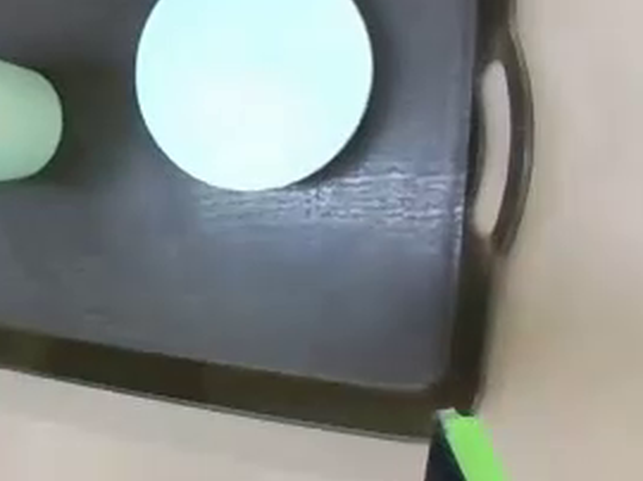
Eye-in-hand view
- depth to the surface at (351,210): 0.439m.
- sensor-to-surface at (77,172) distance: 0.476m.
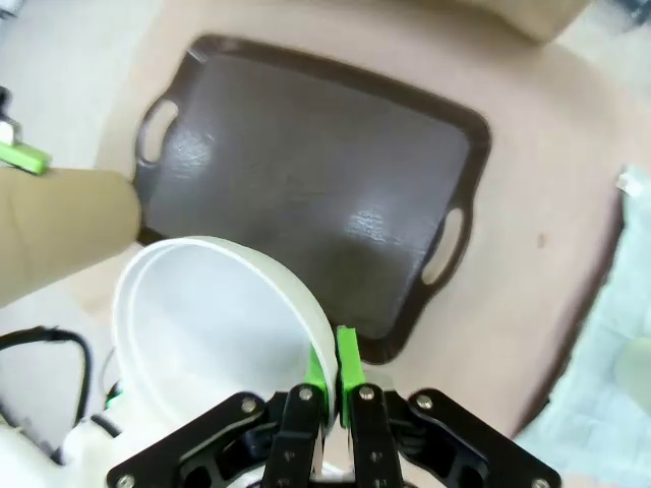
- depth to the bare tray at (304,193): 0.407m.
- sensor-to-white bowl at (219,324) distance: 0.163m.
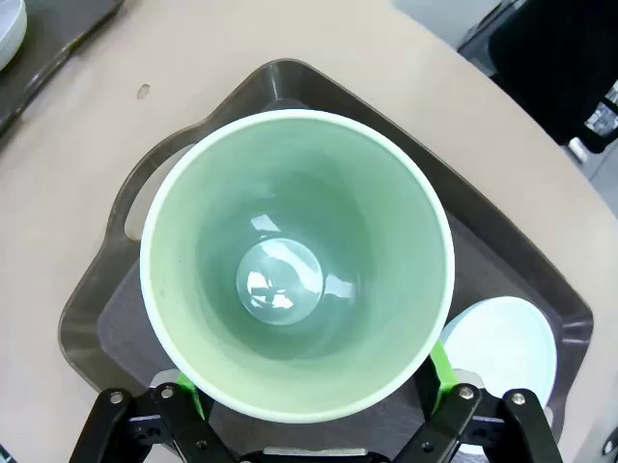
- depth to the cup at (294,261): 0.203m.
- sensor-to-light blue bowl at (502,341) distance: 0.212m.
